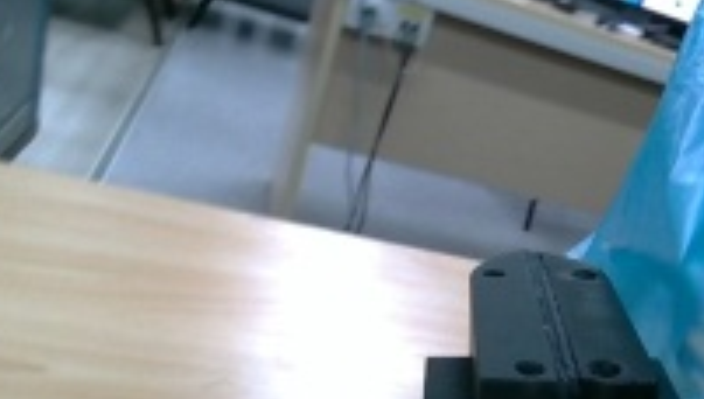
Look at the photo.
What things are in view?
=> Wooden tabletop, black gripper part, blue plastic, another desk, hanging cables, floor
How far are the spot at (397, 253) and the spot at (281, 162) from each other? Measure in feet.
=> 4.4 feet.
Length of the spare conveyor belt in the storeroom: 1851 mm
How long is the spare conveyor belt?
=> The spare conveyor belt is 1851 mm long.
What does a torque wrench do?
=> It tightens a fastener to a chosen torque.
Guess how far the spot at (397, 253) is from the lens. Measure in feet.
=> 1.7 feet.
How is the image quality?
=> Blurry, with bright glare on the tabletop
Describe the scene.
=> A light wood tabletop fills the lower left, with a black gripper part with holes at the lower right and shiny blue plastic beside it. Behind it, a blurry room shows another desk with cables hanging down to a grey floor.
Between the desk at pixel (495, 64) and the spot at (260, 292), what's the distance? Measure in feet.
=> 4.1 feet.
